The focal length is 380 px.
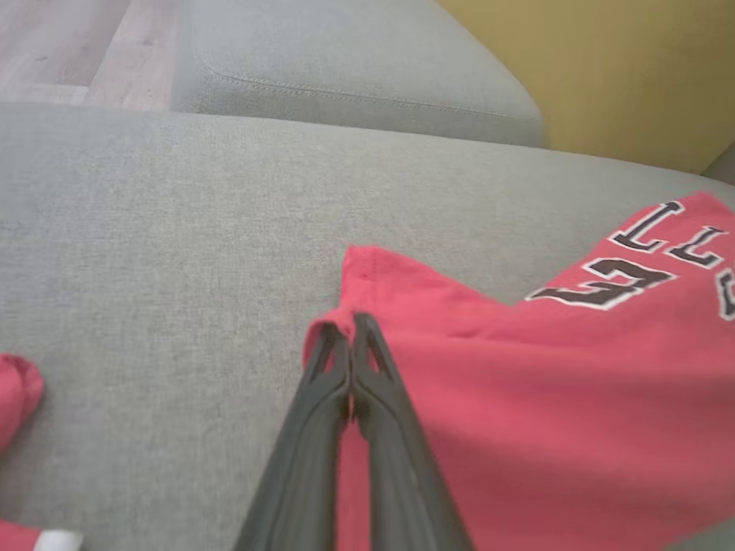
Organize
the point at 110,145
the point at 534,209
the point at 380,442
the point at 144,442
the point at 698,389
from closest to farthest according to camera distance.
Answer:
the point at 380,442
the point at 144,442
the point at 698,389
the point at 110,145
the point at 534,209

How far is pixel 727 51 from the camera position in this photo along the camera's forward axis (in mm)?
502

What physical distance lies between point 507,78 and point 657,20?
20.8 cm

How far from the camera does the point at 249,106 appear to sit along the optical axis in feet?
1.490

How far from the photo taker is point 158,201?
0.220 meters

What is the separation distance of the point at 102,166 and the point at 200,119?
94 mm

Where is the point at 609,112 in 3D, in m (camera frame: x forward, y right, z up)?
(0.586, 0.369, 0.248)

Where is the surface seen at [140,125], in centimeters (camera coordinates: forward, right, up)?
(27.6, -17.2, 11.4)

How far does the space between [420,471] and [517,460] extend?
89 millimetres

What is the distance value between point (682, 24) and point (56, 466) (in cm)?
75.1

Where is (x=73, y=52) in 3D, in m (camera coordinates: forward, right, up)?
(1.022, -0.843, 0.643)

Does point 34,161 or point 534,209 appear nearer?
point 34,161

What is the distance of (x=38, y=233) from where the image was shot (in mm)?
186

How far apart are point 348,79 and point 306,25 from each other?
117 mm

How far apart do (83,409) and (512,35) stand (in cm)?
89.1

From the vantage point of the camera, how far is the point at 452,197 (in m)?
0.295

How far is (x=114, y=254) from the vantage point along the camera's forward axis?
188 mm

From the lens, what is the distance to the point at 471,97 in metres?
0.559

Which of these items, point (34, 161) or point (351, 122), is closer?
point (34, 161)

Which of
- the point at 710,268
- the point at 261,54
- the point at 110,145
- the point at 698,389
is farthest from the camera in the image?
the point at 261,54

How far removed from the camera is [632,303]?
6.83 inches

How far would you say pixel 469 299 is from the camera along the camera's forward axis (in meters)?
0.197
